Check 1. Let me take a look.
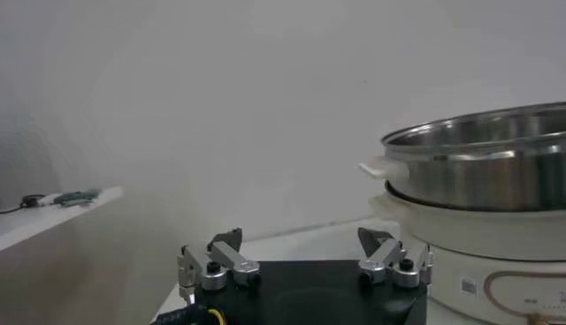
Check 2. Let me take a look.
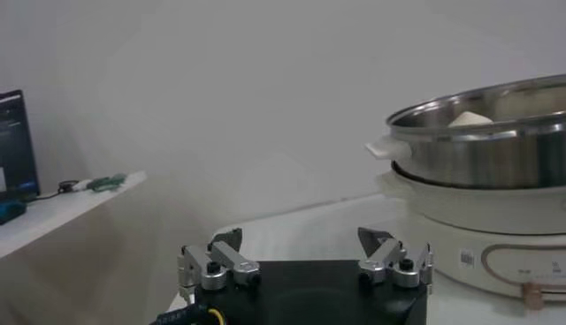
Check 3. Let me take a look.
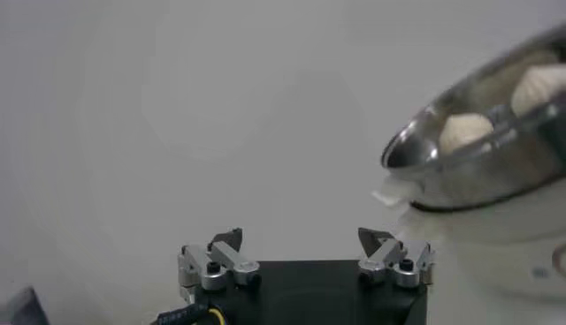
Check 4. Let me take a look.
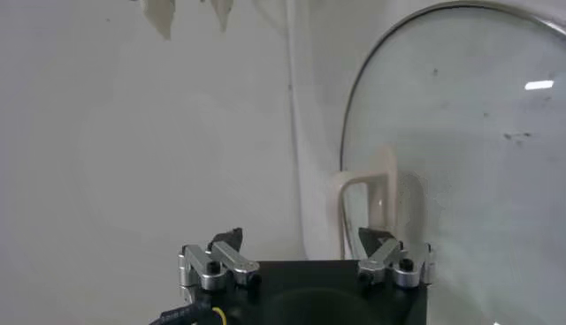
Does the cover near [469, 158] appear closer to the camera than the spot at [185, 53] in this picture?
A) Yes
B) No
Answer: A
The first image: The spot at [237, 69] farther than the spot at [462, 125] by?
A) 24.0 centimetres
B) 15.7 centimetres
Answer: B
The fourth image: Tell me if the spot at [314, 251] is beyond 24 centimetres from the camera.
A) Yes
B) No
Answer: A
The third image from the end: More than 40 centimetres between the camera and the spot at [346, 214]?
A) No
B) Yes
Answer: B
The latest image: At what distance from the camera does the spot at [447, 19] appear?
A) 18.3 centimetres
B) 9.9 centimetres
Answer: A
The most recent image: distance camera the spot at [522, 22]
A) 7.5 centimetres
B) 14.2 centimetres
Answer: B
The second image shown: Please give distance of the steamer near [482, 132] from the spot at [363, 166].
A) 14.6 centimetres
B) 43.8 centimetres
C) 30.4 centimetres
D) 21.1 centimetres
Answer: B
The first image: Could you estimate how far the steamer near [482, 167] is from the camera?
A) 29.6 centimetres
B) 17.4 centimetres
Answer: A
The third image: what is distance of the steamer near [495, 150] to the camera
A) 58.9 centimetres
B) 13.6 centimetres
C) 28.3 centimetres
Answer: C
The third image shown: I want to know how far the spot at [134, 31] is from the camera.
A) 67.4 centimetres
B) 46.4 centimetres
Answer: A
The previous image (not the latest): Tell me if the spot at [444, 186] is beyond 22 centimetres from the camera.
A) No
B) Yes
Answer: B
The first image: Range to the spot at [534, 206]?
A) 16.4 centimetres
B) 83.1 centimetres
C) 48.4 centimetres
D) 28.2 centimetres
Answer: D
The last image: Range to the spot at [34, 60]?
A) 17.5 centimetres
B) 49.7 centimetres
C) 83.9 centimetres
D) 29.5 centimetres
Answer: B
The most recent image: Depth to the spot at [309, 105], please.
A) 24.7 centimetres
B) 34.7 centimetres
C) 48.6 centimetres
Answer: C
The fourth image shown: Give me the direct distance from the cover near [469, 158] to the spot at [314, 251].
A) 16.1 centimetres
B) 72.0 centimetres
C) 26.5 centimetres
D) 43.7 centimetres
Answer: D
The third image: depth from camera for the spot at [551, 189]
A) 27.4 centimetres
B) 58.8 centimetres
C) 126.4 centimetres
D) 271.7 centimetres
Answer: A
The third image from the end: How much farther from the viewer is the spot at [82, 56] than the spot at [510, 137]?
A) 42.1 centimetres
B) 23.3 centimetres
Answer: A
